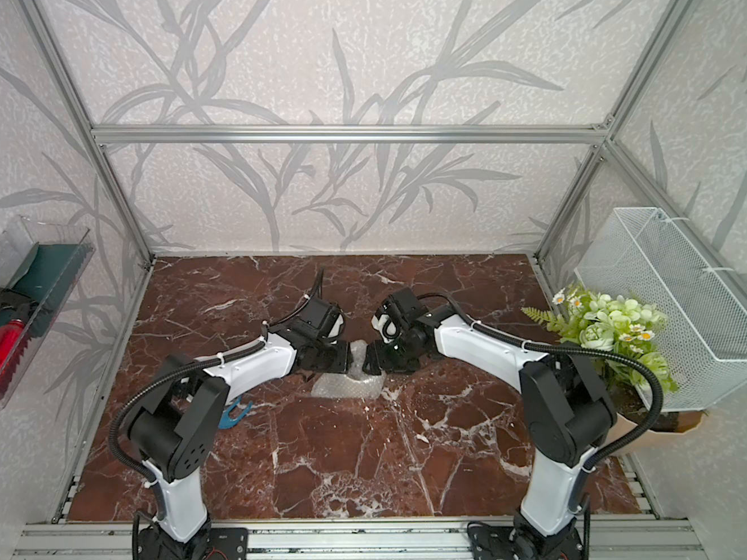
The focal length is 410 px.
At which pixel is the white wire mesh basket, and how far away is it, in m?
(710, 352), 0.599 m
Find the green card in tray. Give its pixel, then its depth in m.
(61, 267), 0.700 m
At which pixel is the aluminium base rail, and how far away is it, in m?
(91, 550), 0.765 m
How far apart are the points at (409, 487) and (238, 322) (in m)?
0.561
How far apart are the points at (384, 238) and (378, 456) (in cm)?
63.0
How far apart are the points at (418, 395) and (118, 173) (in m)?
0.913
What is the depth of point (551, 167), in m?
1.056
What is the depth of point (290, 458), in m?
0.860
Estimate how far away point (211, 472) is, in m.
0.843
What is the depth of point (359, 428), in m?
0.901
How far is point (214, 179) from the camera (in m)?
1.076
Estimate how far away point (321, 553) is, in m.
0.759
